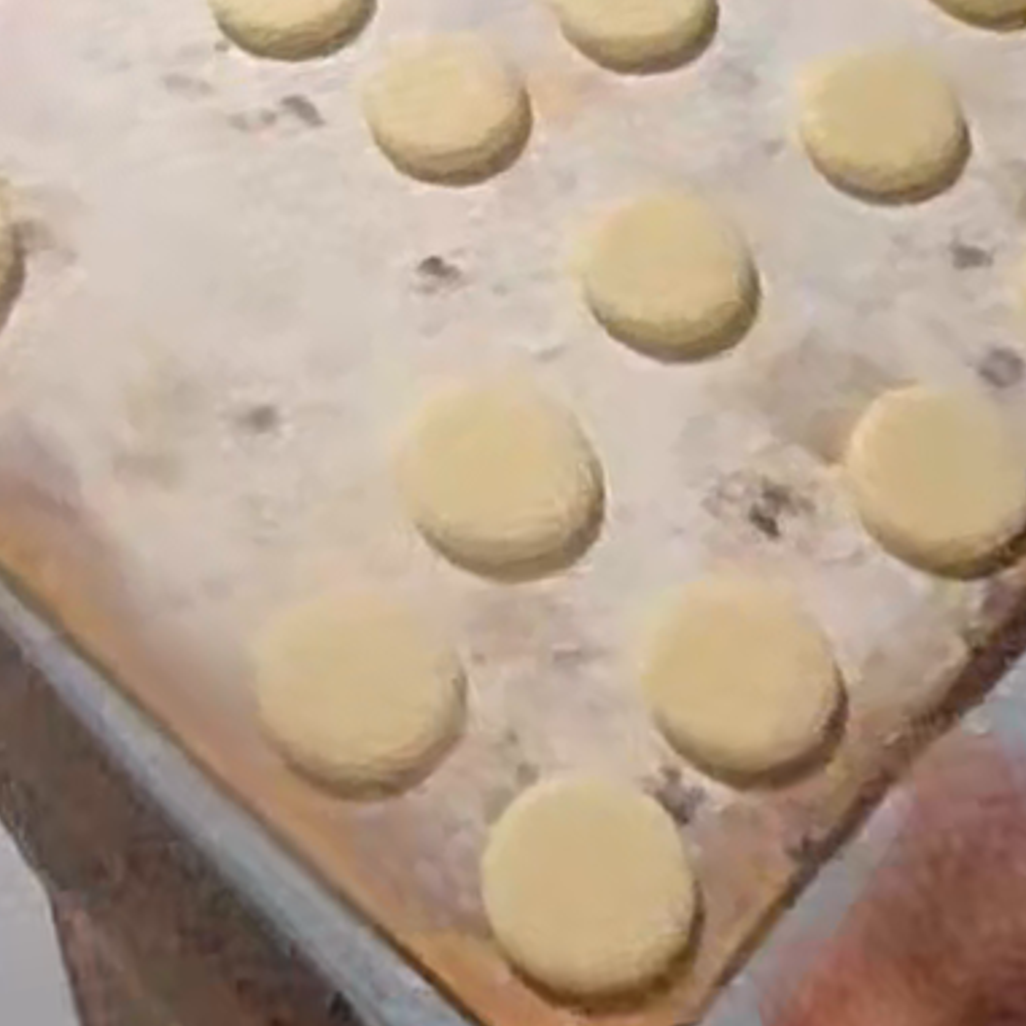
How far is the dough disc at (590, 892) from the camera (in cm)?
47.8
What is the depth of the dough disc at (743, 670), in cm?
50.5
